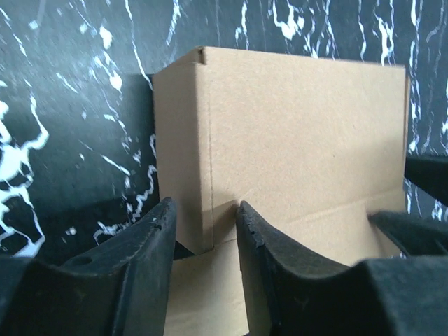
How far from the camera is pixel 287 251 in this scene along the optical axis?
0.278ft

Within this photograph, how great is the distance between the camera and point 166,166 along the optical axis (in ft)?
0.536

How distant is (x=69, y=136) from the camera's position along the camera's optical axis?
0.485 ft

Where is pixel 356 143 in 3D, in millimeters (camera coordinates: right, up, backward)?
(84, 15, -198)

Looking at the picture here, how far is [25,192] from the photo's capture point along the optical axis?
0.458 ft

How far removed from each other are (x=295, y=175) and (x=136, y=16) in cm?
12.1

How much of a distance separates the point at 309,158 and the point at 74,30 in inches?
5.47

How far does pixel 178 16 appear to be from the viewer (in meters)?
0.173

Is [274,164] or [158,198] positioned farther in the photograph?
[158,198]

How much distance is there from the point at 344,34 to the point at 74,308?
0.922 feet

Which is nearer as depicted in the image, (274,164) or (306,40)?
(274,164)

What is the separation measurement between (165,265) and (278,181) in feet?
0.249

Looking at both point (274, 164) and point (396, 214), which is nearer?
point (274, 164)

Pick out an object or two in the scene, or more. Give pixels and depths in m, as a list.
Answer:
- box (304, 126): 0.169 m

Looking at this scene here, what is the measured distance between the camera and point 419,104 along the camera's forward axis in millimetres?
350

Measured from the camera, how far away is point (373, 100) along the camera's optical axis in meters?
0.204

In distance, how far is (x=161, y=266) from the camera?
0.107m

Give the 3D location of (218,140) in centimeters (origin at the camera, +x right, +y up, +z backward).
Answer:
(-0.3, 1.2, -13.7)
